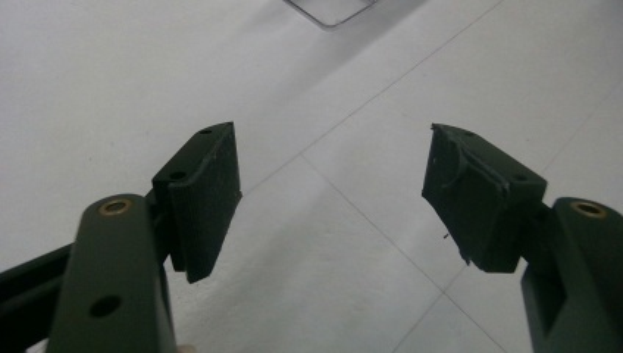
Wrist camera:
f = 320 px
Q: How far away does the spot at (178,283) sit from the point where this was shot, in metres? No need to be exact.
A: 0.14 metres
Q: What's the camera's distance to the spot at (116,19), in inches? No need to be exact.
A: 8 inches
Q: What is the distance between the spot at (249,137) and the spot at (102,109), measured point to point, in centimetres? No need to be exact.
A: 9 centimetres
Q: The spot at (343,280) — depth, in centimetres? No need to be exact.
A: 14 centimetres
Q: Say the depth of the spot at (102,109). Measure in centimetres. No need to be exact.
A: 18 centimetres
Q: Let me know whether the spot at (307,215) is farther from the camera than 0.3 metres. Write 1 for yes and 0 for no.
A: 0
